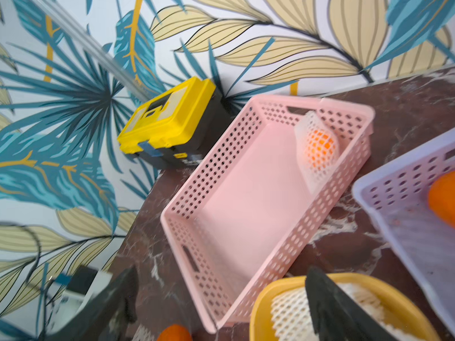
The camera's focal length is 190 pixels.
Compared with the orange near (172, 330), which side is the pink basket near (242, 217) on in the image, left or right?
Right
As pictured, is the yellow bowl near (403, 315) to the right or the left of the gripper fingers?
Right
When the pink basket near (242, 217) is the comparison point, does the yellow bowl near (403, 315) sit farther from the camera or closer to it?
Closer
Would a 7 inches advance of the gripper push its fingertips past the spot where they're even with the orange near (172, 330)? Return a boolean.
True
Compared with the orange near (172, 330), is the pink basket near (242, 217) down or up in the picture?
Up
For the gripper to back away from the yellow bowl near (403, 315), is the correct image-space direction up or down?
Up
